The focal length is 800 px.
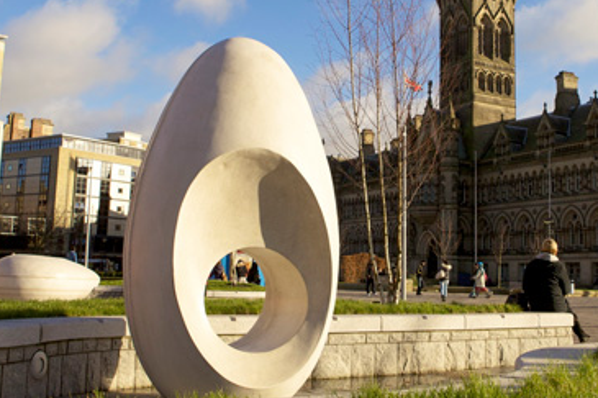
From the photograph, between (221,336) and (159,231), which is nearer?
(159,231)

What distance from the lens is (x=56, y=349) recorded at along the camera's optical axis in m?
8.96

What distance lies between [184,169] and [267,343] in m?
2.07

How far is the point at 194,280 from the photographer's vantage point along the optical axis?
748cm

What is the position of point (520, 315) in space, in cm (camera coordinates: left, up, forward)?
(-372, -195, 1339)

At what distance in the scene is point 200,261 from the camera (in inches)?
300

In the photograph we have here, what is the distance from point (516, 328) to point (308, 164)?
6.87m

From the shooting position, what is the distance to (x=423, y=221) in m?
75.7

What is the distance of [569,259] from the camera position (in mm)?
63274

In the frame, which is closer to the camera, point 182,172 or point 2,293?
point 182,172

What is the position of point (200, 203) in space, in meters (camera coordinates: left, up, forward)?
(0.91, -0.04, 7.58)

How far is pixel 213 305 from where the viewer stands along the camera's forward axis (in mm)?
12794

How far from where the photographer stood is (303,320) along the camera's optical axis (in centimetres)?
826

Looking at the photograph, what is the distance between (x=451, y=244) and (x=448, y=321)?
61511mm

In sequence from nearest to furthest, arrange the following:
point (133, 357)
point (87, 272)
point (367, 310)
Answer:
1. point (133, 357)
2. point (367, 310)
3. point (87, 272)

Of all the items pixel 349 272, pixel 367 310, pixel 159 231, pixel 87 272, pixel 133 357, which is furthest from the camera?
pixel 349 272

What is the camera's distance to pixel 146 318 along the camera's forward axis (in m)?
7.40

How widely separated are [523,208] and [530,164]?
154 inches

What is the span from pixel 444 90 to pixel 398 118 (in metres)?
2.65

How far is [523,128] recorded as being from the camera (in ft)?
239

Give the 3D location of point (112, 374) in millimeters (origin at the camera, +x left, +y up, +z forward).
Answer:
(2177, -2044, 9793)

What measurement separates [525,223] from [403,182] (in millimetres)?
52665

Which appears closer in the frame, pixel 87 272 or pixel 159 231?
pixel 159 231
